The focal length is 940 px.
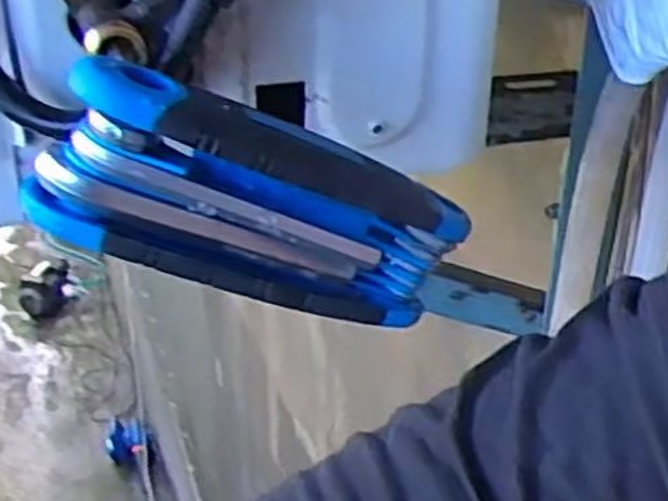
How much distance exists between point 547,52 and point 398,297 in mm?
354

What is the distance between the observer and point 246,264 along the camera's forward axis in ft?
0.77

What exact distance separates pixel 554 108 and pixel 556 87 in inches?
0.52

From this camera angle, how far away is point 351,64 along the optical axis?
0.33 m

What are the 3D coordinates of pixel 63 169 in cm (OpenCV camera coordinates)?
(-6.4, -1.9, 22.4)

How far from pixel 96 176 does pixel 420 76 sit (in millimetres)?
149

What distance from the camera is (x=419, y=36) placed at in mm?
326

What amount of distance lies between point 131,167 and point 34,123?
0.09 m

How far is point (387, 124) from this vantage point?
33.9cm

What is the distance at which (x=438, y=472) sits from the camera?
24.1 centimetres

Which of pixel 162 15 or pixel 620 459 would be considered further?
pixel 162 15

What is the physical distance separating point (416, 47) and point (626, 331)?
5.64 inches

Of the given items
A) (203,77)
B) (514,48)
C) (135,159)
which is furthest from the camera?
(514,48)

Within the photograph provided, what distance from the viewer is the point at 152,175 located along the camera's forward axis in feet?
0.72

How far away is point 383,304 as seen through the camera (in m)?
0.25

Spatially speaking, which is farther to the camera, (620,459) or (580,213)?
(580,213)

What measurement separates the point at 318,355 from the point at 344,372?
0.05 m

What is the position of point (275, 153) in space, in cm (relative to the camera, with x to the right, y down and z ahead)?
(-1.4, -2.4, 22.9)

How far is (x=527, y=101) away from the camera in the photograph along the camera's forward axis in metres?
0.48

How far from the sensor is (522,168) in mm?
650

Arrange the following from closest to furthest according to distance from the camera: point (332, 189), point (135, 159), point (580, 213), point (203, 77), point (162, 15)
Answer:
point (135, 159) → point (332, 189) → point (162, 15) → point (203, 77) → point (580, 213)

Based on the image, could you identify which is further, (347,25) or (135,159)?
(347,25)

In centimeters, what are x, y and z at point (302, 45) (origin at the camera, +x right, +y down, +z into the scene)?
(-1.1, -6.9, 31.9)
